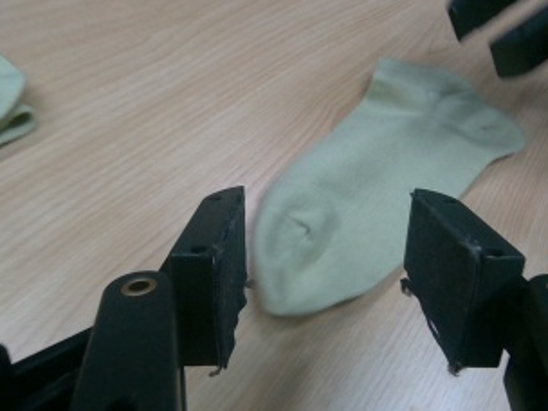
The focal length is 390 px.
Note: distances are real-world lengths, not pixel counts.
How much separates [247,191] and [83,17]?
168 millimetres

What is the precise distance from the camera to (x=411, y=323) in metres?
0.148

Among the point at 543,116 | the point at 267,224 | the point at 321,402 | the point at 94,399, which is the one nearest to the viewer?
the point at 94,399

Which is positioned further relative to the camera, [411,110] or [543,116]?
[543,116]

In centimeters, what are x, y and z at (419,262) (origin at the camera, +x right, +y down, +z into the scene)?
(3.6, 1.4, 9.6)

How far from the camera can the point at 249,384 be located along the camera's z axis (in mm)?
129

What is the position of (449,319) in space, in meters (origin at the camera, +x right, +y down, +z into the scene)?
(0.037, 0.024, 0.080)

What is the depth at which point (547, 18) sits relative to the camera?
0.507ft

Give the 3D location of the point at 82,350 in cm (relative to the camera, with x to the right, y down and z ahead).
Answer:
(-3.3, 2.5, 6.8)

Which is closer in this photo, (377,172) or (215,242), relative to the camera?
(215,242)

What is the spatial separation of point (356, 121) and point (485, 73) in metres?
0.126

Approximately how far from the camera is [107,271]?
0.147 metres

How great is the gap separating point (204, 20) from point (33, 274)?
0.194 meters

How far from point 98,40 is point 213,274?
21.4cm

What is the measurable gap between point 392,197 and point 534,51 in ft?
0.282

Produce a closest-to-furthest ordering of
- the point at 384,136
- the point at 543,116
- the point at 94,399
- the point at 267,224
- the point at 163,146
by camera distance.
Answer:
the point at 94,399
the point at 267,224
the point at 163,146
the point at 384,136
the point at 543,116

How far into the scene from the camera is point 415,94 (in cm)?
22.2

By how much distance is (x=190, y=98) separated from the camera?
0.213m

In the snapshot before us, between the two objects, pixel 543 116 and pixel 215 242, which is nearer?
pixel 215 242

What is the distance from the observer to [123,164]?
0.179 meters

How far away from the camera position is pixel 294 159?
0.194m

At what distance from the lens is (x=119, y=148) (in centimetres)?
18.5

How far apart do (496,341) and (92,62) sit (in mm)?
231
